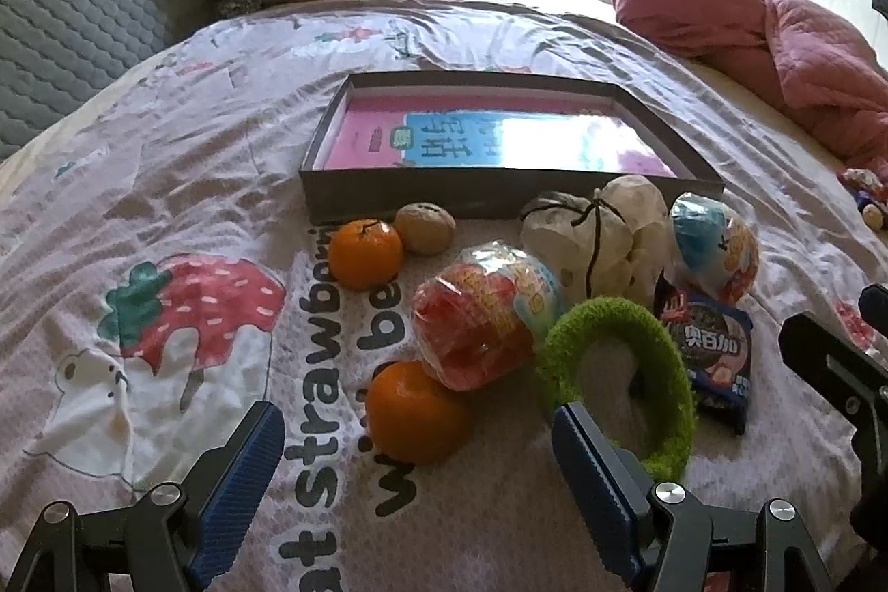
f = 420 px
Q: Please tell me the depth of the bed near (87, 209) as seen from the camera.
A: Maybe 27.2 centimetres.
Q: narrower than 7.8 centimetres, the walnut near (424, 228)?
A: yes
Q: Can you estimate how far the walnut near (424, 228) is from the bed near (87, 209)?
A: About 29.6 centimetres apart.
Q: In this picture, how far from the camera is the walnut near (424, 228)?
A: I'd say 22.3 centimetres.
